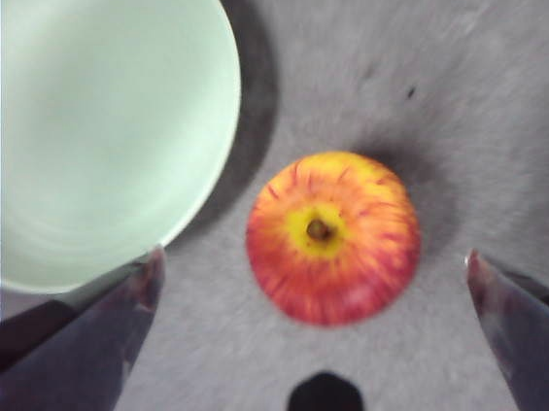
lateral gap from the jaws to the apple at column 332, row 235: right: 0.5 cm
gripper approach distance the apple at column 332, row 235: 2.9 cm
